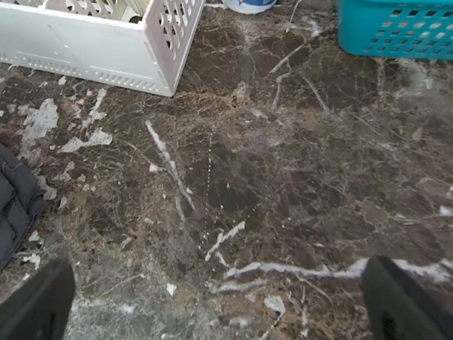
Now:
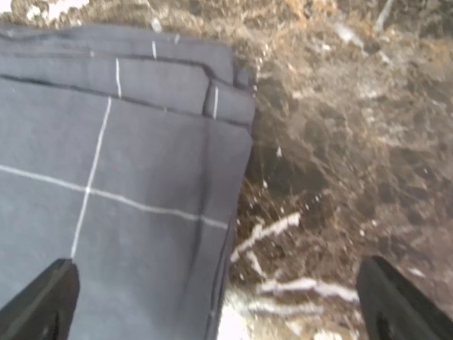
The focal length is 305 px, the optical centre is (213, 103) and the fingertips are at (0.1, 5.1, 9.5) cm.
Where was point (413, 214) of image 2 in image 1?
[311, 209]
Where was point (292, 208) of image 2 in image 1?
[240, 219]
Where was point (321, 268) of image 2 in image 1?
[262, 253]
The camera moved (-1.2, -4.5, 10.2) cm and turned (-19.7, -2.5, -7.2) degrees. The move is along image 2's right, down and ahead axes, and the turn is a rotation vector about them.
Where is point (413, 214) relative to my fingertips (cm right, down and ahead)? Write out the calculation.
In image 1: (311, 209)
Lens distortion: small
With the camera's turn undone = (311, 209) rotated by (19.7, 2.5, 7.2) degrees = (312, 113)
Disparity in x = 312 - 413 = -101 px
Pixels from centre = 312 - 213 = 99 px
Depth = (focal length * move right - pixels from centre * move ahead) / disparity = (305 * (-1.2) - 99 * 10.2) / (-101) = (-366 - 1009.8) / (-101) = -1375.8 / (-101) = 13.6 cm
Right of the camera ~ 8.9 cm
Down from the camera ~ 4.6 cm
Offset = (right, down, depth) - fingertips = (8.9, 4.6, 13.6) - (0.1, 5.1, 9.5) = (8.8, -0.5, 4.1) cm
Between the fingers? no
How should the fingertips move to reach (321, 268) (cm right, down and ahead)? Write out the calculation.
In image 1: (262, 253)
Lens distortion: small
With the camera's turn undone = (262, 253) rotated by (19.7, 2.5, 7.2) degrees = (259, 144)
Disparity in y = 144 - 268 = -124 px
Pixels from centre = 144 - 103 = 41 px
Depth = (focal length * move down - pixels from centre * move ahead) / disparity = (305 * (-4.5) - 41 * 10.2) / (-124) = (-1372.5 - 418.2) / (-124) = -1790.7 / (-124) = 14.4 cm
Right of the camera ~ 5.1 cm
Down from the camera ~ 7.3 cm
Offset = (right, down, depth) - fingertips = (5.1, 7.3, 14.4) - (0.1, 5.1, 9.5) = (5.0, 2.2, 4.9) cm
Between the fingers? no
